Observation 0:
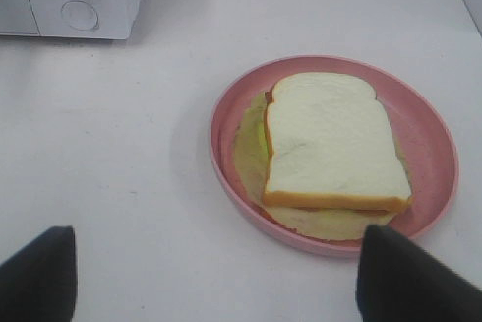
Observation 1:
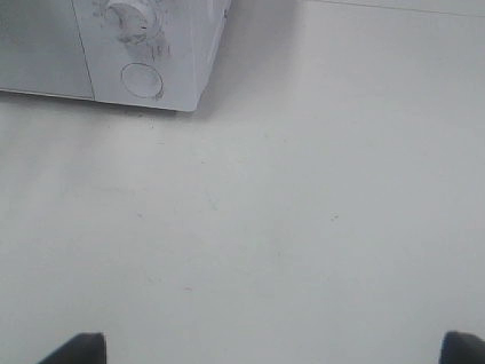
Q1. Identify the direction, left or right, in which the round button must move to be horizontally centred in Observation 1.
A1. Right.

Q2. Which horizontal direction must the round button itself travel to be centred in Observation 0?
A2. Right.

